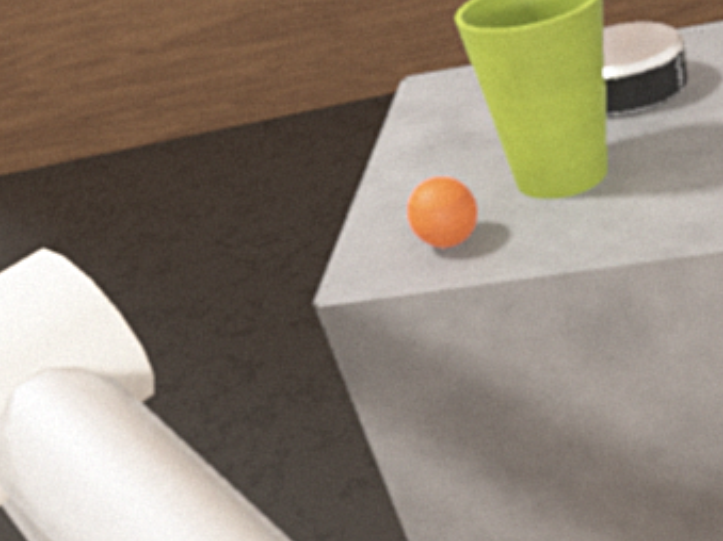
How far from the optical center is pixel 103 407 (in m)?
0.323

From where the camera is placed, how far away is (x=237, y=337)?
2.957 metres

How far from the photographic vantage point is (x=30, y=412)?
1.048 ft

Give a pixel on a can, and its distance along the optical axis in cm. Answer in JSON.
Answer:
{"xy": [643, 67], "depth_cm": 61.3}

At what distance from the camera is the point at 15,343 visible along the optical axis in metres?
0.329

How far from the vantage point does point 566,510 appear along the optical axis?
0.593m

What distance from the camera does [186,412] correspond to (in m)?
2.707

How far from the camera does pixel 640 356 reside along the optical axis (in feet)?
1.697

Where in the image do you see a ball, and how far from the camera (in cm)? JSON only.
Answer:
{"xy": [442, 211], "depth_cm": 53.0}

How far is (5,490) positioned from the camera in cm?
32.6
